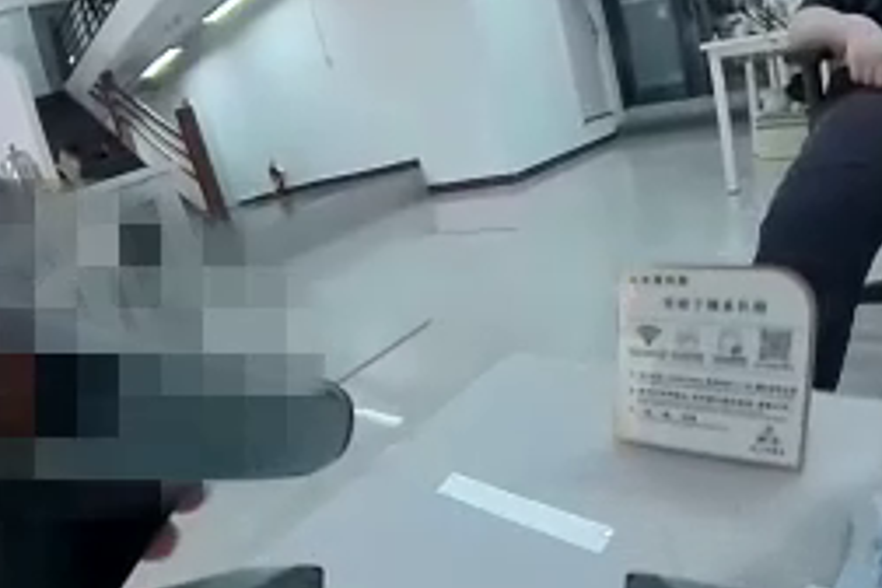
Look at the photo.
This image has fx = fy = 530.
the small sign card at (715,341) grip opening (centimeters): 11
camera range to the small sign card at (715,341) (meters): 0.29
